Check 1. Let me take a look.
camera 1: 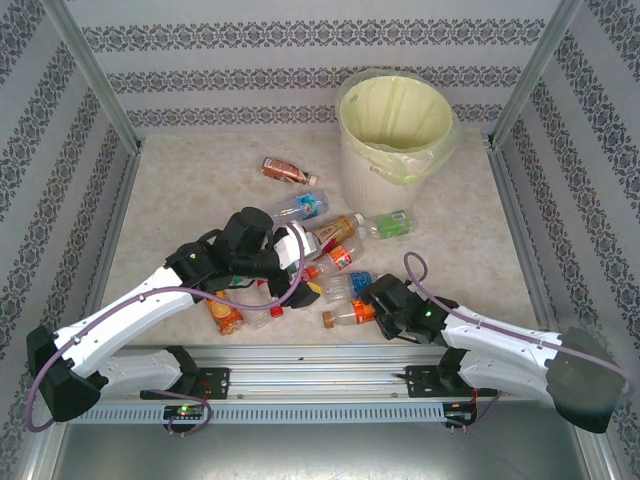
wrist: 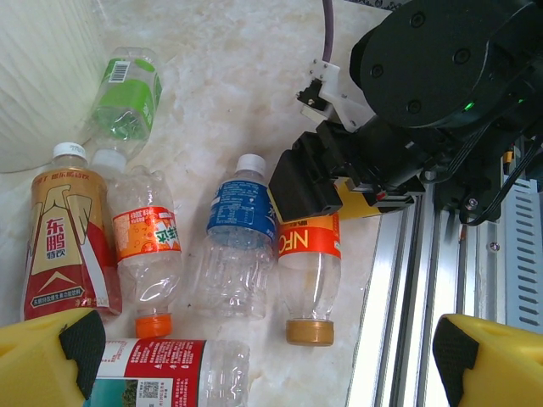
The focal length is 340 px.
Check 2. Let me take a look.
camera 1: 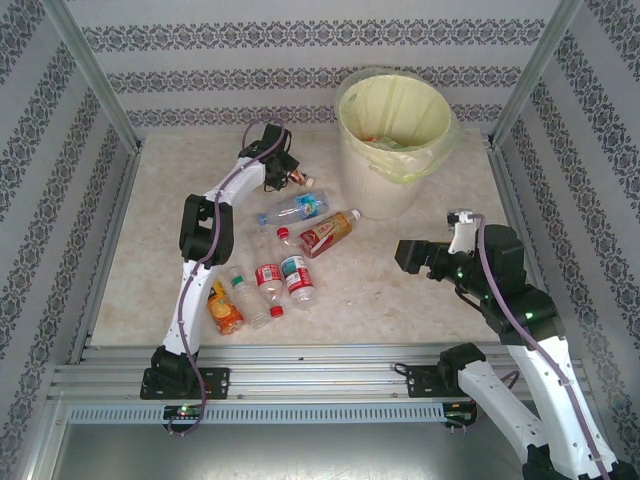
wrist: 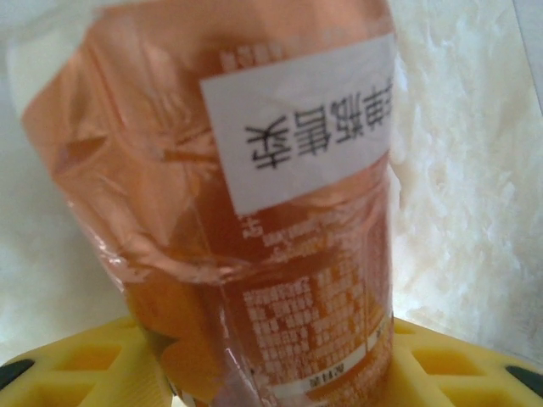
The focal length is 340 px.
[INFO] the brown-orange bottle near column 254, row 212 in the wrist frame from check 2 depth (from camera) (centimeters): 5
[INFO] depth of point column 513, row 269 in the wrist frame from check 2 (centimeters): 22
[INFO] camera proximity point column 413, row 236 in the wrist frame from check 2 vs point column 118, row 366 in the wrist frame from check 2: point column 118, row 366 in the wrist frame from check 2
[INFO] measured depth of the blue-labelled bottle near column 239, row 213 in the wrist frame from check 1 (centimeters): 29
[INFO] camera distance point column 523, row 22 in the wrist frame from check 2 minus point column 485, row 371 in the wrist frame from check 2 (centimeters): 11
